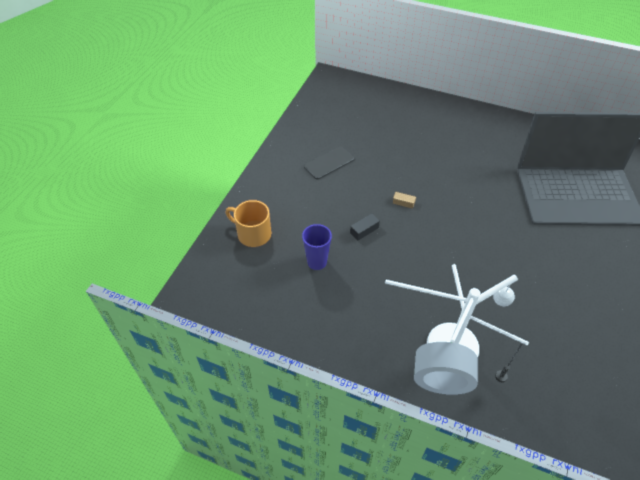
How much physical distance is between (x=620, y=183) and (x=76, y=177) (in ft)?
7.515

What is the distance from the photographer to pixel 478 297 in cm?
105.6

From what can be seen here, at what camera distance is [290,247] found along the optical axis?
1.413 m

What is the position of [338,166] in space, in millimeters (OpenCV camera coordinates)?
(53, -211, 1582)

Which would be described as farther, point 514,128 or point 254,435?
point 514,128

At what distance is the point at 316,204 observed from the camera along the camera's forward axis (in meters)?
1.503

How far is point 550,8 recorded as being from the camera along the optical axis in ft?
11.741

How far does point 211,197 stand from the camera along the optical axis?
8.386 feet

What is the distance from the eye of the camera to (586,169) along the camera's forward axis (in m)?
1.570

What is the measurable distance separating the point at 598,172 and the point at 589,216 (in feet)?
0.592

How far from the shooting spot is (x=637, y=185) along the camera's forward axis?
154.9cm

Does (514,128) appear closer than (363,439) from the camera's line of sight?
No

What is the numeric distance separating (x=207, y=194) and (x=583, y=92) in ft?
5.327

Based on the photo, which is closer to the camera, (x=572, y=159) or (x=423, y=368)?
(x=423, y=368)

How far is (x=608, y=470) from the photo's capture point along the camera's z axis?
42.40 inches

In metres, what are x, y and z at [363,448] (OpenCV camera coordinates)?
(0.090, 0.430, 1.134)

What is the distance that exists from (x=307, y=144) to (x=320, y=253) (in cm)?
47.3
